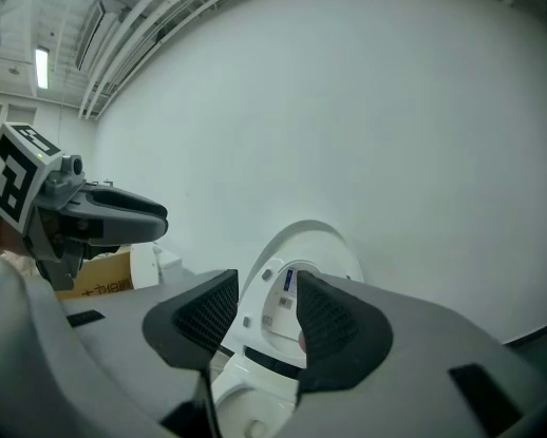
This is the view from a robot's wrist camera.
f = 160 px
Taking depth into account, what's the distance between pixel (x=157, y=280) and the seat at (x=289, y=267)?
Approximately 25.5 inches

